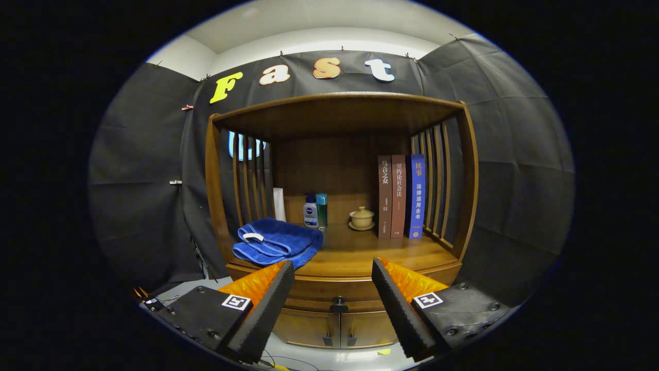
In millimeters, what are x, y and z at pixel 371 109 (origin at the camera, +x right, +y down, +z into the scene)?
(81, -198, 304)

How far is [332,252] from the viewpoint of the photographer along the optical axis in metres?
0.402

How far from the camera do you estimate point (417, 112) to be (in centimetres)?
29.6

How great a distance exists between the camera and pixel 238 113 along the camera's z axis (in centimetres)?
26.3

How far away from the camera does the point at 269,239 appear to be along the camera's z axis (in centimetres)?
36.4

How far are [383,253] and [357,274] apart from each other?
0.363 ft

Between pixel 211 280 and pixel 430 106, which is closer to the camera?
pixel 430 106

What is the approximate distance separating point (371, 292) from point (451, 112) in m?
0.468

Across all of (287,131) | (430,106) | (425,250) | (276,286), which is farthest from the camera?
(287,131)

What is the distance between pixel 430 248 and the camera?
358mm

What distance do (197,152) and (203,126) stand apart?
0.786 feet

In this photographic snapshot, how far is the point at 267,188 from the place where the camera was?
58.5 centimetres

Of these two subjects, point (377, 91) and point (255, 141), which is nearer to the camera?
point (255, 141)

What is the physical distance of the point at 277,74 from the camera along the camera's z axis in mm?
909

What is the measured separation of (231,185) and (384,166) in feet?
3.207

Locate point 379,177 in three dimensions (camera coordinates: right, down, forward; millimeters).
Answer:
(129, -47, 451)

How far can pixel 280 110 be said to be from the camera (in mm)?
284

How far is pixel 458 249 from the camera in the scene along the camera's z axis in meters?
0.273

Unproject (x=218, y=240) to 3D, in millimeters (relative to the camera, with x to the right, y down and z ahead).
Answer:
(-268, 128, 311)

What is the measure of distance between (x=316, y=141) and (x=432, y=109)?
0.448 meters

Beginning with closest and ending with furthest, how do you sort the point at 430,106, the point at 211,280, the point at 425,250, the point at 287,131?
the point at 430,106
the point at 425,250
the point at 287,131
the point at 211,280

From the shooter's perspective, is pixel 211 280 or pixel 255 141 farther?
pixel 211 280

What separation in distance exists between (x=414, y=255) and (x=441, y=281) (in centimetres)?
10.5
